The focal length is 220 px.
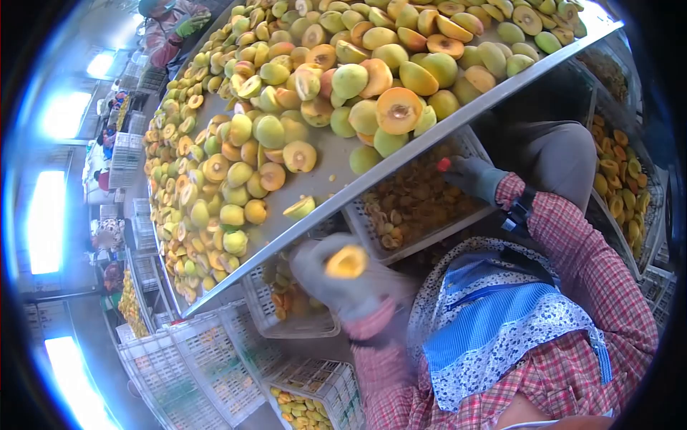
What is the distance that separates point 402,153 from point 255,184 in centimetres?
30.5

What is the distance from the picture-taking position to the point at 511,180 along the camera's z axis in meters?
0.28

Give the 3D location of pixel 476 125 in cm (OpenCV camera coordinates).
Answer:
(35.0, -24.8, 49.4)

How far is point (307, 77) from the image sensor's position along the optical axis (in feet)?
1.00

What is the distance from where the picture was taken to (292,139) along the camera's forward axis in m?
0.37

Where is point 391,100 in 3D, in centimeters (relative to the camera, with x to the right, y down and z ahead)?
(5.6, -14.9, 25.5)

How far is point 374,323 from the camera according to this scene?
0.971ft

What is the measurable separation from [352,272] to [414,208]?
335 millimetres

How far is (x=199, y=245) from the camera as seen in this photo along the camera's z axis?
1.704 feet

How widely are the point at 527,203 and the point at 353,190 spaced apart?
0.914 ft

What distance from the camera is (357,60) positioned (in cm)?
31.3

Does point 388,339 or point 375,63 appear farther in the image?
point 388,339

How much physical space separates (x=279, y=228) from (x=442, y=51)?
481 millimetres

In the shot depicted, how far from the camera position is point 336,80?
29.3 centimetres

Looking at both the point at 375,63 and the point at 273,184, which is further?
the point at 273,184

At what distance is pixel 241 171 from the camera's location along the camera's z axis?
0.41 m

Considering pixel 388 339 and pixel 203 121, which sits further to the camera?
pixel 203 121

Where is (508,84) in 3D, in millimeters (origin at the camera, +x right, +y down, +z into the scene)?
(237, -194, 216)

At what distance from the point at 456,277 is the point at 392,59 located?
384 millimetres

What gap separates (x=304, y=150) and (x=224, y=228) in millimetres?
258

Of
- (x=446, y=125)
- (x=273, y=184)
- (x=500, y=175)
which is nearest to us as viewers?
(x=446, y=125)

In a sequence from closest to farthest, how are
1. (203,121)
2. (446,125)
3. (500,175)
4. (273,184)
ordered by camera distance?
1. (446,125)
2. (500,175)
3. (273,184)
4. (203,121)

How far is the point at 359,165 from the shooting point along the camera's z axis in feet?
1.16
